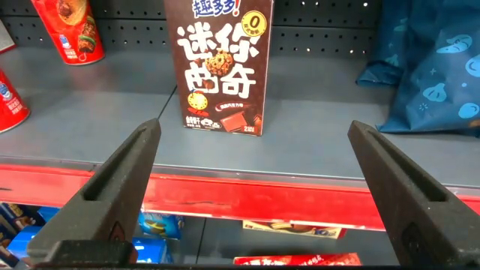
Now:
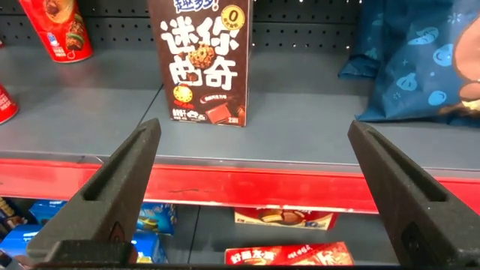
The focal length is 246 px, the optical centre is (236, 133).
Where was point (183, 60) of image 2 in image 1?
[199, 66]
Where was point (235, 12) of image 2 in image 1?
[256, 18]
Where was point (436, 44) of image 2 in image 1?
[470, 53]
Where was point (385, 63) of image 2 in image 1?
[410, 71]
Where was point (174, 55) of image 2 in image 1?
[190, 62]
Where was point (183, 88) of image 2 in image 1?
[198, 95]
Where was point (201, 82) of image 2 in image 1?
[217, 89]
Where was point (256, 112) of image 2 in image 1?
[271, 121]
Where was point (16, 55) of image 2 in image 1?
[29, 57]
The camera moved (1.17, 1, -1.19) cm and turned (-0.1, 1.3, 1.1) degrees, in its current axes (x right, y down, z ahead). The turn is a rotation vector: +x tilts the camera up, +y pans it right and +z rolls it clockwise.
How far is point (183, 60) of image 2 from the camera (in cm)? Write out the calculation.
In image 1: (199, 66)
Lens distortion: small
Corrected for the turn = (199, 66) rotated by (0.1, -1.3, -1.1) degrees = (192, 66)
Shift in x = 192 − 183 = 9 px, too small to triangulate
Estimated depth ≈ 25.7 cm
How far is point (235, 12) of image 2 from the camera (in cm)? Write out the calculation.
In image 1: (256, 18)
Lens distortion: small
Corrected for the turn = (256, 18) rotated by (0.1, -1.3, -1.1) degrees = (248, 17)
Shift in x = 248 − 235 = 13 px
Pixels from centre = 248 − 236 = 12 px
Depth = (focal length × move right − pixels from centre × move ahead) ÷ shift = (246 × 1.17 − 12 × (-1.19)) ÷ 13 = (287.82 − (-14.28)) ÷ 13 = 302.1 ÷ 13 = 23.2 cm
